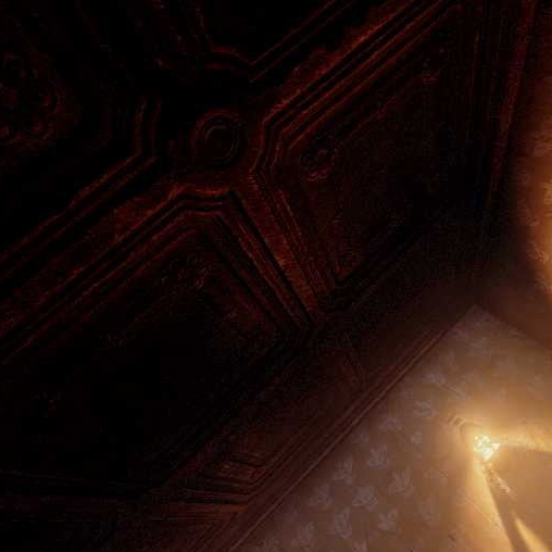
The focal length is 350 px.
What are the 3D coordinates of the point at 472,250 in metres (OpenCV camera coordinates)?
(2.15, -0.28, 3.76)

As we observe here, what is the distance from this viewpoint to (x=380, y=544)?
11.9 ft

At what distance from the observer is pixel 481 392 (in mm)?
4026

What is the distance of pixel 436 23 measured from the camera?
5.86ft

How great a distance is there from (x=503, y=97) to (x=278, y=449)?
12.0ft

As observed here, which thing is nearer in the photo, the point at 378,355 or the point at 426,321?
the point at 378,355

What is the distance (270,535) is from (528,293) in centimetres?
395

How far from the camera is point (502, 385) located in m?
3.99

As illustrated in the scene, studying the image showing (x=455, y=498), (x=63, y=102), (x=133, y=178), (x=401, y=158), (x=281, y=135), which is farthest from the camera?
(x=455, y=498)

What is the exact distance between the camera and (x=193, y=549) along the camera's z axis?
146 inches

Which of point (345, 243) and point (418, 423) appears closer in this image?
point (345, 243)

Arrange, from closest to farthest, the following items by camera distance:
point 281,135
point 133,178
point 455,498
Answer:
point 133,178 → point 281,135 → point 455,498

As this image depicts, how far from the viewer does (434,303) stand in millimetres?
4202

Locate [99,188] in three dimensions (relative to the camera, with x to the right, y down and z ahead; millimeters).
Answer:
(-624, -310, 1246)

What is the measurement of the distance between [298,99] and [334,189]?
59 centimetres

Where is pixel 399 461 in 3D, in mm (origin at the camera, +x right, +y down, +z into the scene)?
(1422, 2127, 3954)

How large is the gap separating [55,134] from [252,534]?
4.55m

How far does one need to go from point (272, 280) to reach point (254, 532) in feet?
11.7

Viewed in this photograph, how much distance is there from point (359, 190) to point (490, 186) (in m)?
1.53

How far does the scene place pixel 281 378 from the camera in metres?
2.85

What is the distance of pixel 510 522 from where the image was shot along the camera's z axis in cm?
336

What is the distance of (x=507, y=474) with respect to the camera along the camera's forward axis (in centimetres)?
356

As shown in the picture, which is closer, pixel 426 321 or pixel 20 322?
pixel 20 322
